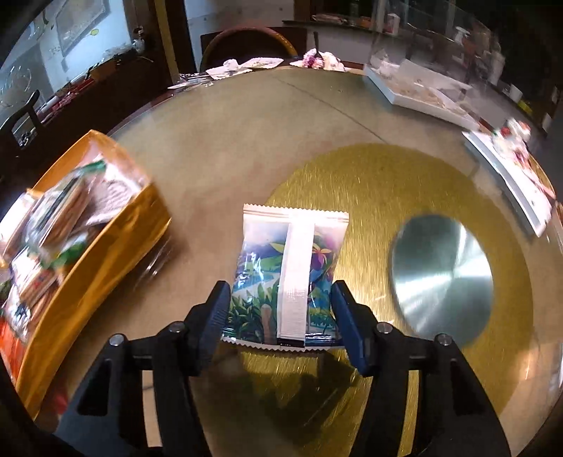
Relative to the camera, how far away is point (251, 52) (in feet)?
3.478

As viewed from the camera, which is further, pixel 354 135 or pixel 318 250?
pixel 354 135

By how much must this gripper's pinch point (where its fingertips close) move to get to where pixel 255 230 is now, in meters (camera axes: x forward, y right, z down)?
(0.005, -0.016, -0.037)

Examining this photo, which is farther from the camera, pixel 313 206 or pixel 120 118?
pixel 120 118

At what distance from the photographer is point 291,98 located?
0.315 m

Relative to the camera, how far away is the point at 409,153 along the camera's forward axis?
0.212 m

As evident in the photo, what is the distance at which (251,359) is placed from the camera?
0.372 ft

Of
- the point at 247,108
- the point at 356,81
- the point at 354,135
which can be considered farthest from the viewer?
the point at 356,81

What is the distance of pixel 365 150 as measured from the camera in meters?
0.209

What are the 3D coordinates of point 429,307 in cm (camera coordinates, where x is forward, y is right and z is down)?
(11.9, 10.5, 5.3)

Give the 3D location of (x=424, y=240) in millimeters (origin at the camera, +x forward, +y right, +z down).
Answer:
(145, 116, 7)

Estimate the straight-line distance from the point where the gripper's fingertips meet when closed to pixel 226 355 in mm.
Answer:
63

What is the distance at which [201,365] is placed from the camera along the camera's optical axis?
65 mm

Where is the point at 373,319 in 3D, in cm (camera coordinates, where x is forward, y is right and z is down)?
(8.3, 4.1, 3.8)

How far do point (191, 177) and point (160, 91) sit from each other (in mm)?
1236

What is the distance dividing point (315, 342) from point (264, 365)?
35 mm

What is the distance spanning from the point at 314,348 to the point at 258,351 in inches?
1.40

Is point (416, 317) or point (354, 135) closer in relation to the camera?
point (416, 317)

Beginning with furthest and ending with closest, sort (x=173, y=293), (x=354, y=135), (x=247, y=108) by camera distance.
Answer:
(x=247, y=108) → (x=354, y=135) → (x=173, y=293)

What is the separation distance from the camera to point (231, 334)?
0.110 metres

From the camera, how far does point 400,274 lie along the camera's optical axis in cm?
13.3

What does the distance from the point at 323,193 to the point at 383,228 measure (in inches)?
2.26

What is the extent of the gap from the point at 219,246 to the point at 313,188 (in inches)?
3.69

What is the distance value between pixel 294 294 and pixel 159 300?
0.380 ft

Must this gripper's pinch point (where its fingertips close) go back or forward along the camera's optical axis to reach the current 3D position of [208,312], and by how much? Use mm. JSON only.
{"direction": "back", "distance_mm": 42}

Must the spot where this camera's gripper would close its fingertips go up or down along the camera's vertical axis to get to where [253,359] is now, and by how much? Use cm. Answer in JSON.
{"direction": "down", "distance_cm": 4.0}

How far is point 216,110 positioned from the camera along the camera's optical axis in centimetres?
30.6
